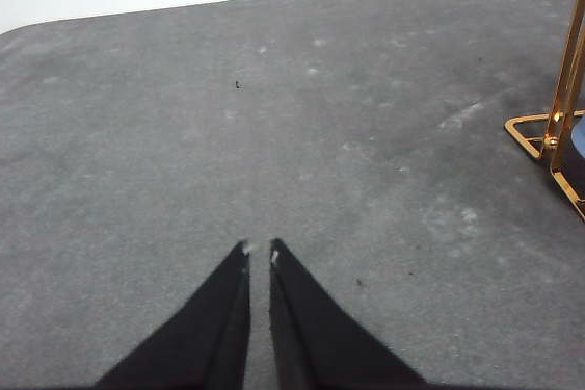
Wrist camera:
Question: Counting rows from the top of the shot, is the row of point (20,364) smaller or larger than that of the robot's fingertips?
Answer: larger

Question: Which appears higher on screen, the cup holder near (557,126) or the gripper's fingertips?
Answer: the cup holder near (557,126)

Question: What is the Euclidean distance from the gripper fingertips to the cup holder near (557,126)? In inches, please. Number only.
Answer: 10.2

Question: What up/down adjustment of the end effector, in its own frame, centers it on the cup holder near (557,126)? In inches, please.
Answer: down 1.0

